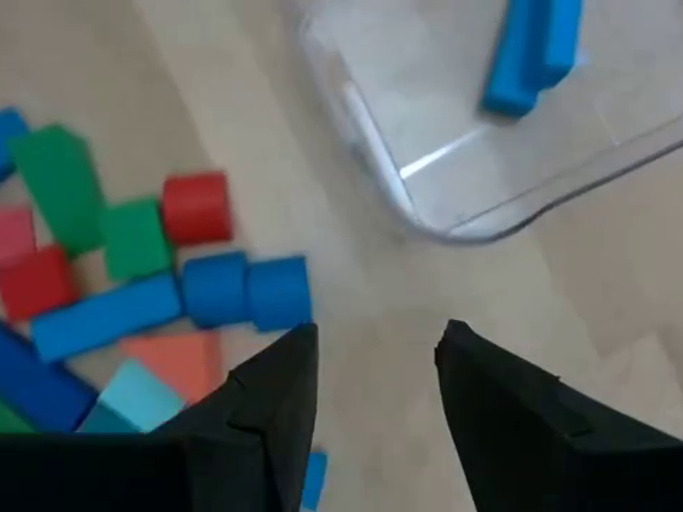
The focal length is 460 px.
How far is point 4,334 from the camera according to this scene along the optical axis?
231 millimetres

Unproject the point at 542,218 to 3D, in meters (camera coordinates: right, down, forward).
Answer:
(0.111, -0.021, 0.254)

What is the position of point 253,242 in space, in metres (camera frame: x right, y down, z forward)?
(-0.047, -0.007, 0.250)

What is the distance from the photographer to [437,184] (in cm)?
25.4

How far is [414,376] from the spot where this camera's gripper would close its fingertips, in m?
0.147

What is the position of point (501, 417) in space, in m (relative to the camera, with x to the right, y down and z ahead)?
(0.025, 0.026, 0.073)

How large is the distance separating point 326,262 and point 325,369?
57 millimetres

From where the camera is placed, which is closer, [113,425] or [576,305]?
[113,425]

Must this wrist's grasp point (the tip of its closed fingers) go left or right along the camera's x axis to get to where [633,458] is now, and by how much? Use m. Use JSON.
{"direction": "right", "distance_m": 0.019}

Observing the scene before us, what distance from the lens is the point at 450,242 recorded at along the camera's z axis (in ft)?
0.825

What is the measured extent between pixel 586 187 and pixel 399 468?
0.185 meters

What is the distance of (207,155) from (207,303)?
83 mm

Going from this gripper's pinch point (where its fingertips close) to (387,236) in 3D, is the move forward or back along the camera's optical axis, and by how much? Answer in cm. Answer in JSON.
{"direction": "forward", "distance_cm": 14.2}

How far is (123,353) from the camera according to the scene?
0.797ft

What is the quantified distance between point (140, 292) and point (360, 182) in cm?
12.8

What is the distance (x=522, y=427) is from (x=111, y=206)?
0.222m

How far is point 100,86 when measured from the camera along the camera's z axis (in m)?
0.254

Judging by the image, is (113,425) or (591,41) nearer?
(113,425)

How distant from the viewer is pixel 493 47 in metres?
0.260

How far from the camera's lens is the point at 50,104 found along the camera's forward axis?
253mm

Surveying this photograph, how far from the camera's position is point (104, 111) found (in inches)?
9.98

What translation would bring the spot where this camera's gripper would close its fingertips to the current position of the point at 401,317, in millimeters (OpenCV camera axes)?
(22, 14, 139)

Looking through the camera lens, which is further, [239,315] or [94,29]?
[94,29]

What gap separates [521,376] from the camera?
0.251 ft

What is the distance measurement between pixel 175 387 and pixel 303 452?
15.1cm
